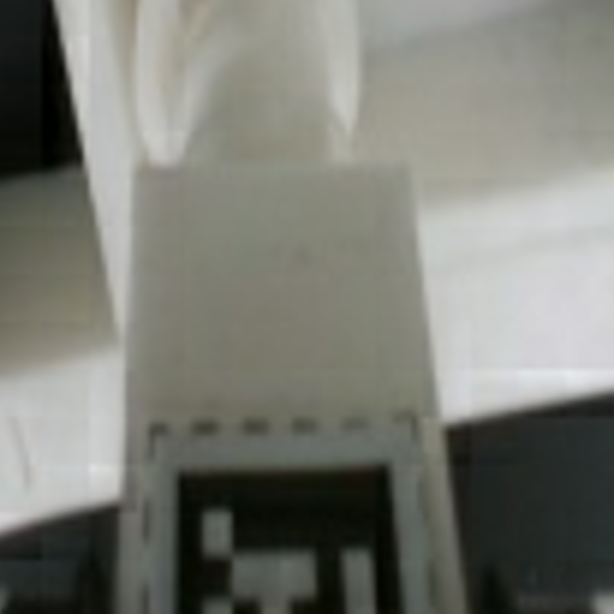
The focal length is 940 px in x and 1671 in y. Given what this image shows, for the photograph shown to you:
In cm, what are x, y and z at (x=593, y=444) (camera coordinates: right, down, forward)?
(6.2, 1.6, 21.2)

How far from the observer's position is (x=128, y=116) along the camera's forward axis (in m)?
0.140

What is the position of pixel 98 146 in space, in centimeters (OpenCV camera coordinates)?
(-3.1, -1.4, 13.9)

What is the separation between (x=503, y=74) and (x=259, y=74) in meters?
0.072

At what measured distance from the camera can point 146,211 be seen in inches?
3.33

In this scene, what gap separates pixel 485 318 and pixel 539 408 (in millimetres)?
55

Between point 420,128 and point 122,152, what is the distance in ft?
0.161

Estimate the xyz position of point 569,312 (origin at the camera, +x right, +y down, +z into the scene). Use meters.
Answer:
(0.042, 0.000, 0.157)

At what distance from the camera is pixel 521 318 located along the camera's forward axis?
0.157m

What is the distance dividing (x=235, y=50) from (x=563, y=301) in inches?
3.00

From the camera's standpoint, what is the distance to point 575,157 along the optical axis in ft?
0.490

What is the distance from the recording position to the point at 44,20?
16.2cm

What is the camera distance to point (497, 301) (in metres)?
0.156

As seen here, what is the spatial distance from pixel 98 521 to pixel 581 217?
0.374ft

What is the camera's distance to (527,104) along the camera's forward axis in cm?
15.5

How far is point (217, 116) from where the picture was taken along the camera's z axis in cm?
9.7

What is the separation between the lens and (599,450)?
0.699 feet

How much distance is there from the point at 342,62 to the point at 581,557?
0.128 m
